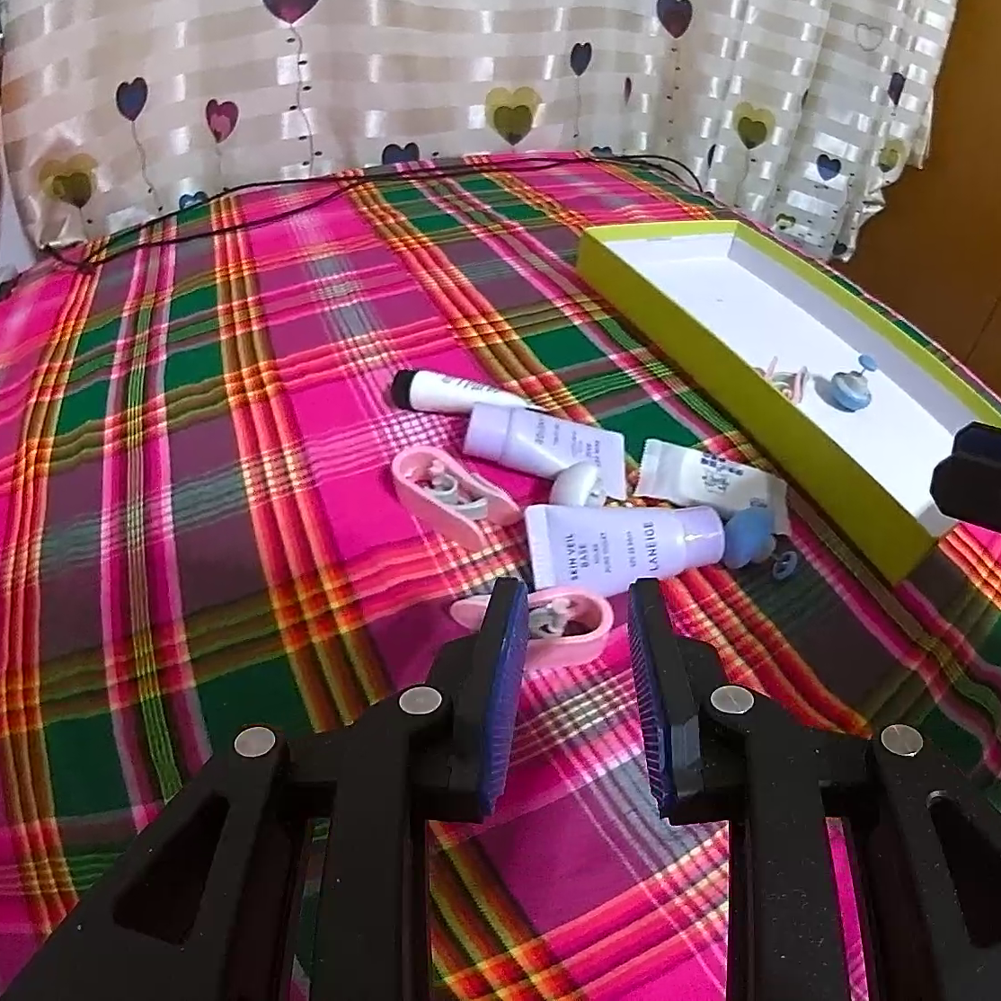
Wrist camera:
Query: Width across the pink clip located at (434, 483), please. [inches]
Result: around 1.0 inches
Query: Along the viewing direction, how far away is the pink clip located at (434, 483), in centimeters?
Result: around 21.1 centimeters
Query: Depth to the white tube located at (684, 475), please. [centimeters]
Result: around 23.4 centimeters
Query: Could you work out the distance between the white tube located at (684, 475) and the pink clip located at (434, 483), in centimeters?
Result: around 10.4 centimeters
